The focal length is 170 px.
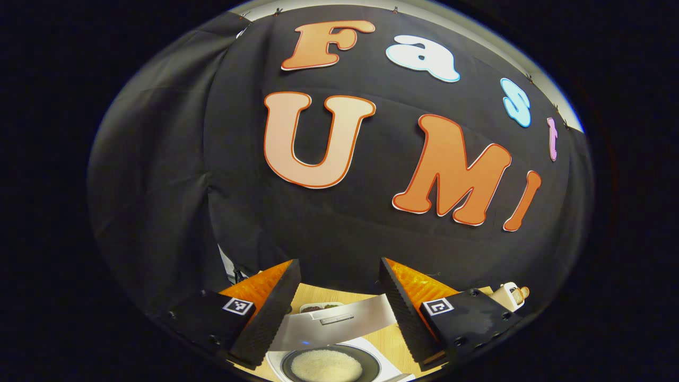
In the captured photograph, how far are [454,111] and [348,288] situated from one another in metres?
0.86

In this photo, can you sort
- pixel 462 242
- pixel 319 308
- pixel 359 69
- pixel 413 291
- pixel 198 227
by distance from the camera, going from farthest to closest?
pixel 198 227, pixel 462 242, pixel 319 308, pixel 359 69, pixel 413 291

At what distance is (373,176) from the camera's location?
454 millimetres

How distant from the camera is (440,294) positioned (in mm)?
76

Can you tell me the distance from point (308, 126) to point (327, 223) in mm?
338

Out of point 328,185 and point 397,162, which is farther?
point 328,185

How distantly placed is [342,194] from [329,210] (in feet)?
0.24

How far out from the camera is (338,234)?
21.31 inches

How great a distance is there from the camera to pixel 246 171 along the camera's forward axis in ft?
1.79

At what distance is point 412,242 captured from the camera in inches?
20.00

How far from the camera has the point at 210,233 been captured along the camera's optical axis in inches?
24.08

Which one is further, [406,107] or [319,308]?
[319,308]

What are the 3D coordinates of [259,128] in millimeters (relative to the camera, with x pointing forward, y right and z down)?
(480, -264, -245)

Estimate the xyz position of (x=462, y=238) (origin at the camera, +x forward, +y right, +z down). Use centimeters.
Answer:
(47.7, 44.5, 18.6)

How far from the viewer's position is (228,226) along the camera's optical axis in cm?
64.4

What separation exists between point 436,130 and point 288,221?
57.1 cm

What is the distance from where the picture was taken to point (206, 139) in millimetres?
475

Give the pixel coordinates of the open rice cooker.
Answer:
(326, 345)
